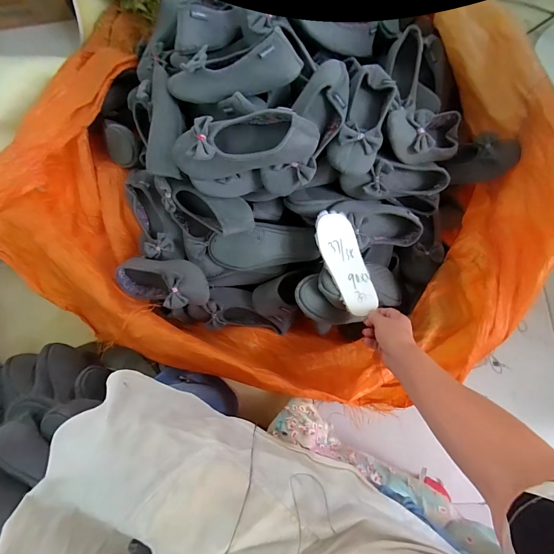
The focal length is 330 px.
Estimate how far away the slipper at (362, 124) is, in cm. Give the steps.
Edges: (378, 64), (346, 175)
True span across the line of sight ≈ 21.3 cm
Span in pixels = √((378 - 346)² + (175 - 64)²) = 116 px
Distance = focal length × true span / span in pixels = 330 × 21.3 / 116 = 60.6 cm
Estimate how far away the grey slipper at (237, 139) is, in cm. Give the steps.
Edges: (173, 152), (319, 134)
True span across the line of sight ≈ 24.0 cm
Span in pixels = √((319 - 173)² + (152 - 134)²) = 147 px
Distance = focal length × true span / span in pixels = 330 × 24.0 / 147 = 53.9 cm
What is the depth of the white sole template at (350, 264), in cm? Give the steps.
Edges: (325, 210), (364, 317)
True span across the line of sight ≈ 21.3 cm
Span in pixels = √((364 - 325)² + (317 - 210)²) = 114 px
Distance = focal length × true span / span in pixels = 330 × 21.3 / 114 = 61.7 cm
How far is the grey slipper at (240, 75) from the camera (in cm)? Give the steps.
Edges: (168, 88), (297, 53)
True span across the line of sight ≈ 22.7 cm
Span in pixels = √((297 - 168)² + (88 - 53)²) = 134 px
Distance = focal length × true span / span in pixels = 330 × 22.7 / 134 = 55.9 cm
